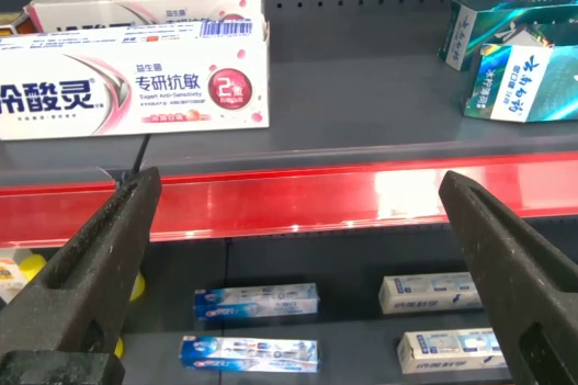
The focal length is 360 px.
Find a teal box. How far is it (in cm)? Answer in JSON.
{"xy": [548, 75], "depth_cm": 22.5}
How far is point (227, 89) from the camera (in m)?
0.235
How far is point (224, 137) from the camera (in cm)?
24.7
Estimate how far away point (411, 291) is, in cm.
57.4
